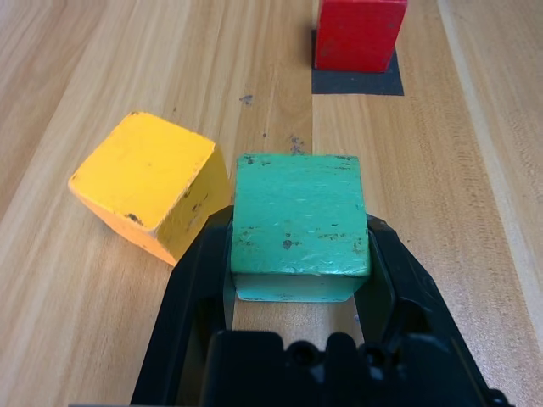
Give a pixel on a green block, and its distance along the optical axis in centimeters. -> (299, 217), 10 cm
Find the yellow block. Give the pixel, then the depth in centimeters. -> (149, 182), 11 cm
